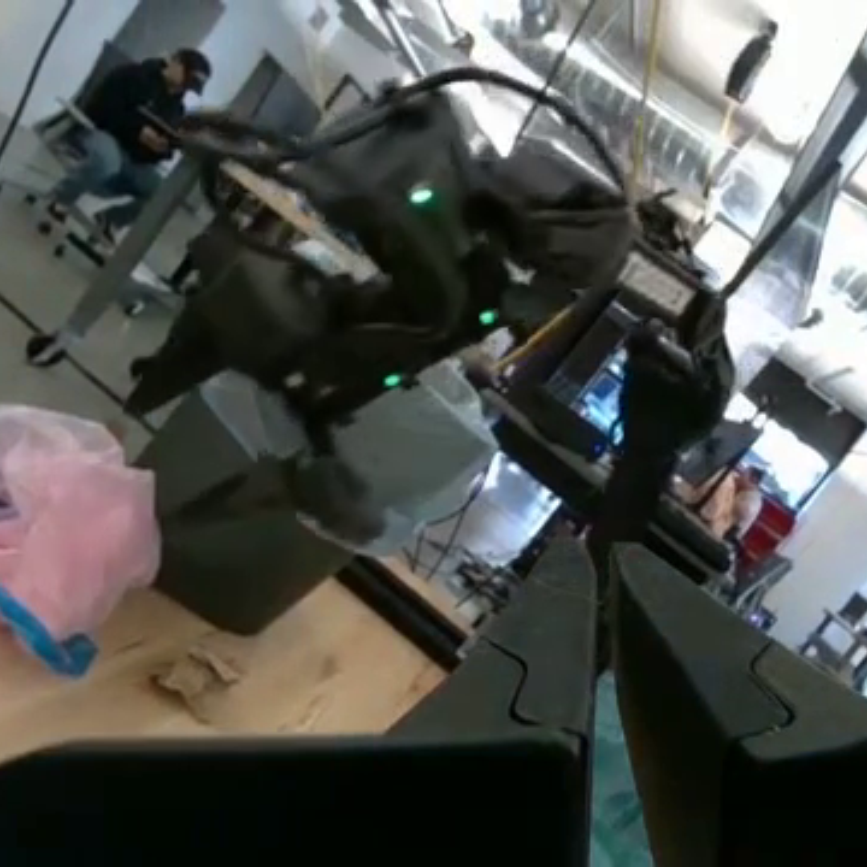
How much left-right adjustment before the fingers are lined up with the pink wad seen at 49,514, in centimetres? left 27.2
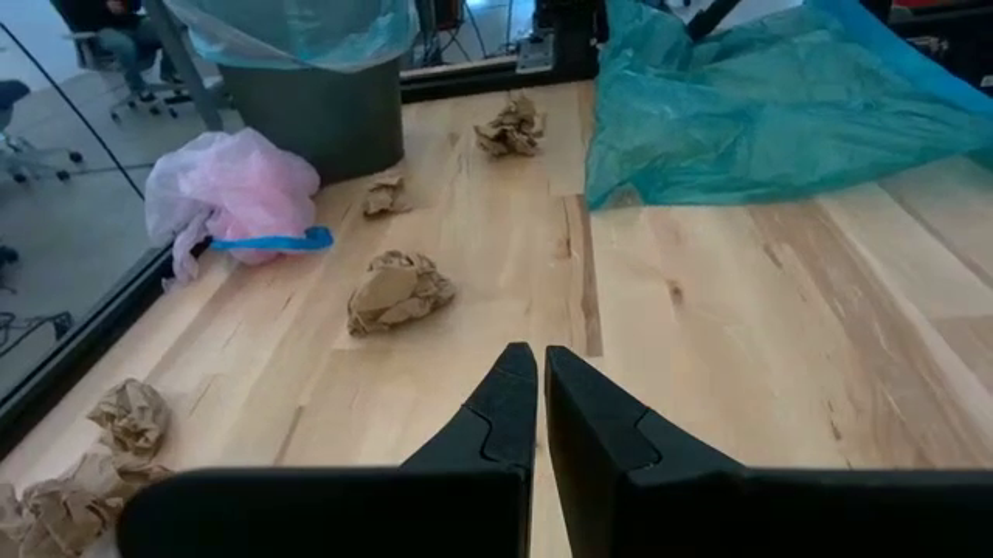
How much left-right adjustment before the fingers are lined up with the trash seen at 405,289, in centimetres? left 7.1
